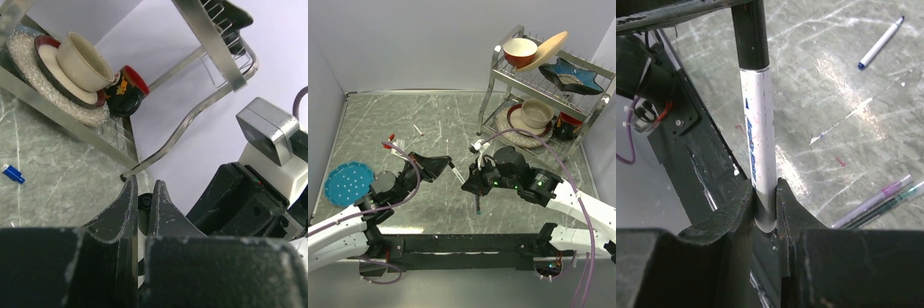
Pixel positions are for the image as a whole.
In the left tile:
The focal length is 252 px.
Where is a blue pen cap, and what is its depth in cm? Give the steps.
Location: (13, 174)
Edge pixels: (3, 166), (24, 182)
Apparent span = √((24 - 3)² + (182 - 166)²) = 26 px
True span ≈ 4.0 cm
Depth = focal length × true span / apparent span = 252 × 4.0 / 26 = 38.8 cm
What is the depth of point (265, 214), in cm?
17.8
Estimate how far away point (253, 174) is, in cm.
21.3
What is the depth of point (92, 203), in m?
0.516
